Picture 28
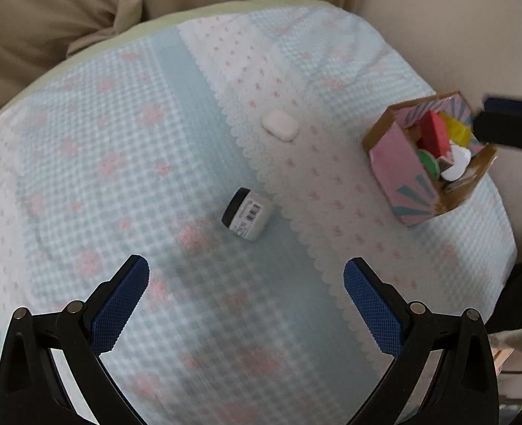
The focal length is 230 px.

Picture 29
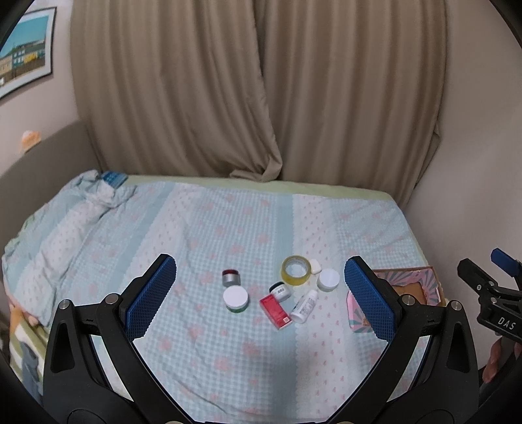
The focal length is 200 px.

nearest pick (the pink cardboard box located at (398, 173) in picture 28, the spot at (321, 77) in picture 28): the pink cardboard box located at (398, 173) in picture 28
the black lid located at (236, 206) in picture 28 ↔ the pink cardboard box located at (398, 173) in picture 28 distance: 24.8 cm
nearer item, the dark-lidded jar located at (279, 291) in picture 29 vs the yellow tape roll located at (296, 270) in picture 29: the dark-lidded jar
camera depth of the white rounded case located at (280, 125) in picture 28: 34.6 cm
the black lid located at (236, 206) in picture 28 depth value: 26.6 cm
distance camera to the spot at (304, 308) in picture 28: 28.1 cm
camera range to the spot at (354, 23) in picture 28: 48.6 cm
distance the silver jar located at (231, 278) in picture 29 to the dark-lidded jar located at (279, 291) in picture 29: 15.5 cm
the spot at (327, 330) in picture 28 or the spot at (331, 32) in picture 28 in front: the spot at (327, 330) in picture 28
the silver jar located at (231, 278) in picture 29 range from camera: 57.4 cm
